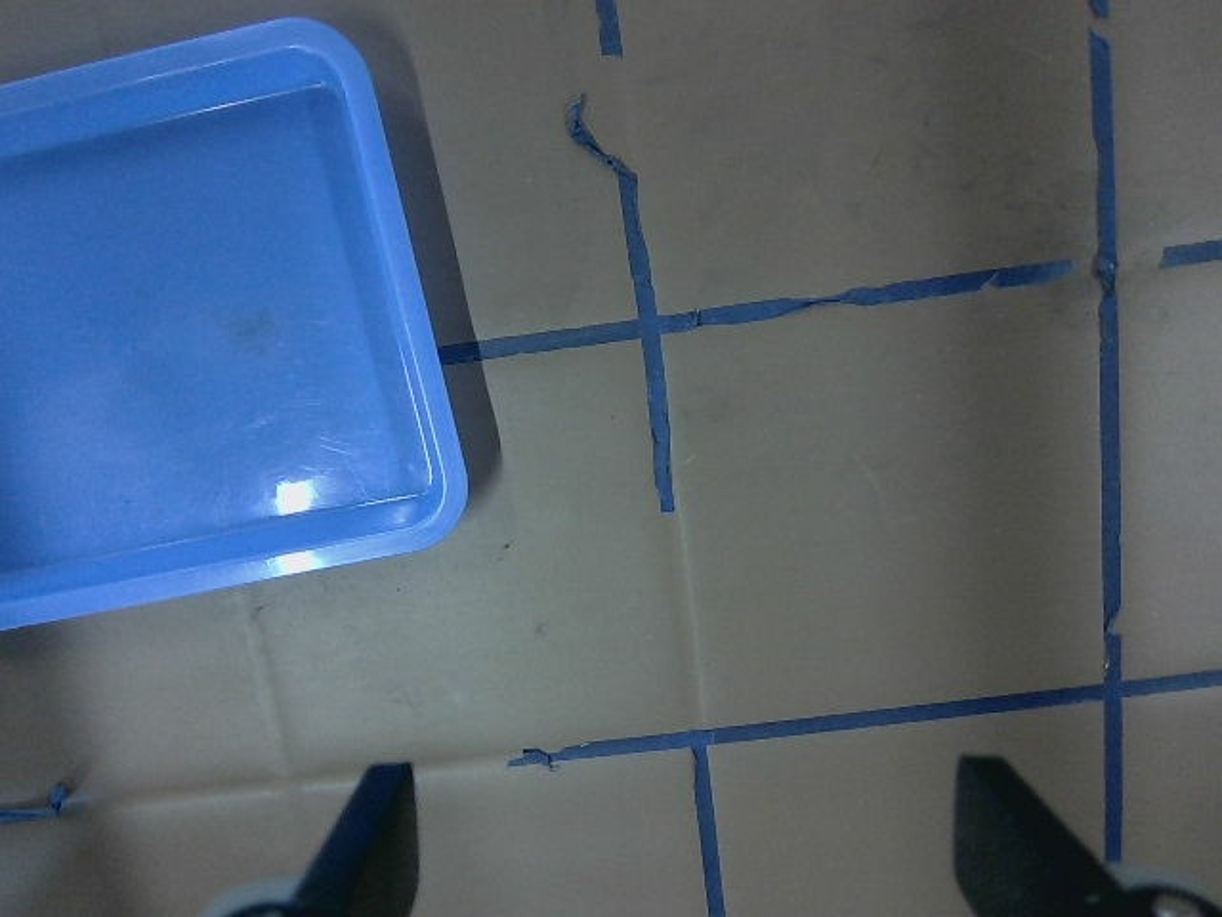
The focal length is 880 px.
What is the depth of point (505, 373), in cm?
47.3
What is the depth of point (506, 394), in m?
0.48
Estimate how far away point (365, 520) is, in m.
0.48
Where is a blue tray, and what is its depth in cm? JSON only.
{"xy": [226, 405], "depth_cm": 48.0}
